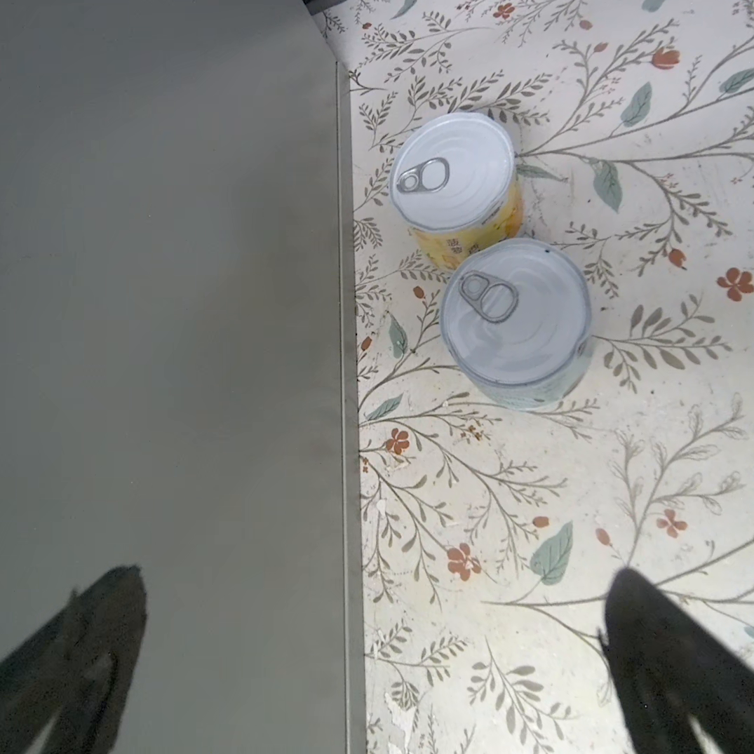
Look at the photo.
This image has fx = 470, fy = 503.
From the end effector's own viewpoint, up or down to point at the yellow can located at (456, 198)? Up
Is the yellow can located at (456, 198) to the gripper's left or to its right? Right
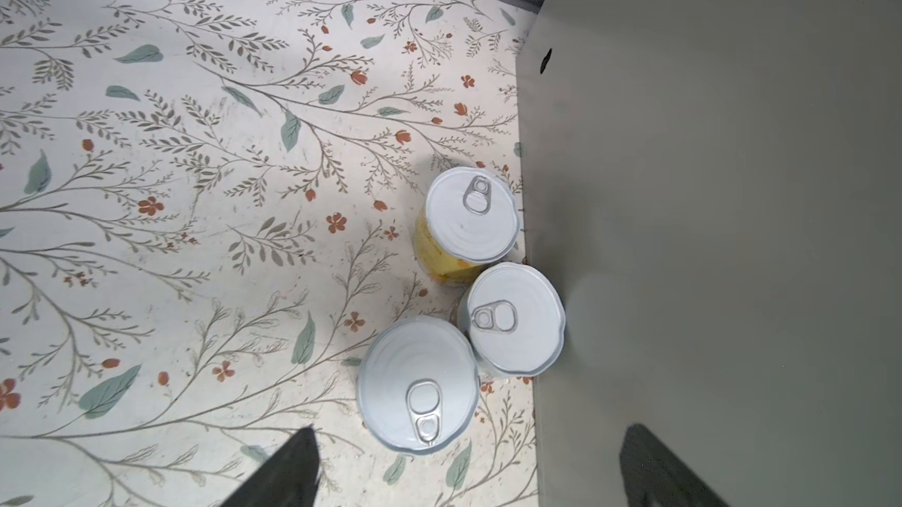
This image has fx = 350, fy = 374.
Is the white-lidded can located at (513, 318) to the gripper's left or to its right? Right
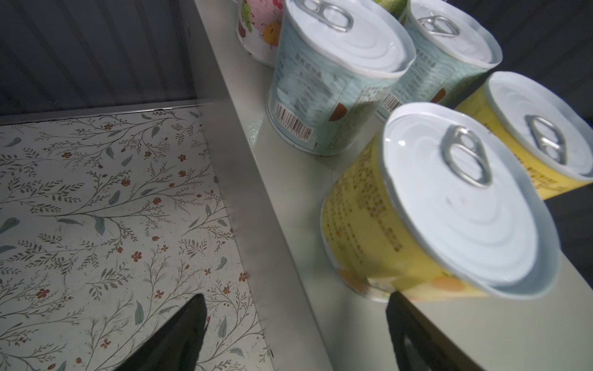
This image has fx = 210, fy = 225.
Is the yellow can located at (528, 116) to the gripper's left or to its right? Right
